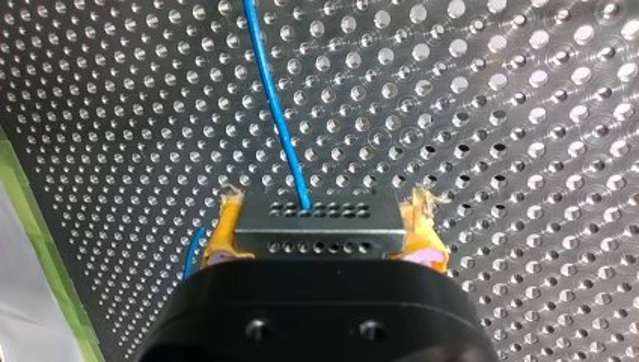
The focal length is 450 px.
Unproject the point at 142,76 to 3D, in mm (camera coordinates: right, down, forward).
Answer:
(-131, -82, 337)

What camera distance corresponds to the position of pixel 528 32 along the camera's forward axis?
23.1cm

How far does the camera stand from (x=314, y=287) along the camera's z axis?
0.086m

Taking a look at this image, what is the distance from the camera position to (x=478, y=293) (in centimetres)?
31.7

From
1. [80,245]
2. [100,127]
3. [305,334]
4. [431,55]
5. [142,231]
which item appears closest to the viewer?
[305,334]

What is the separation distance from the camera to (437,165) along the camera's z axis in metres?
0.284

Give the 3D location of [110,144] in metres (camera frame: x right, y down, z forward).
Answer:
(-0.174, -0.035, 0.381)

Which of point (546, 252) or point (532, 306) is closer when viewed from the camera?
point (546, 252)

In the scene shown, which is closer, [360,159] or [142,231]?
[360,159]

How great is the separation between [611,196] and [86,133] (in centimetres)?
38.7

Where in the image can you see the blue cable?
[275,97]

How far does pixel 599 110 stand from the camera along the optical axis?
0.236m

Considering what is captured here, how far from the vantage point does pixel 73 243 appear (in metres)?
0.467

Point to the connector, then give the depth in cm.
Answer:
(318, 234), 12.3 cm

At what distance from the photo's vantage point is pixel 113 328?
20.30 inches

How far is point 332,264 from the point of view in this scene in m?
0.092

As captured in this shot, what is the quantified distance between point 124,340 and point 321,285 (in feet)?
1.685

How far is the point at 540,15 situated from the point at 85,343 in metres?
0.584

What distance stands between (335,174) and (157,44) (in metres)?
0.155
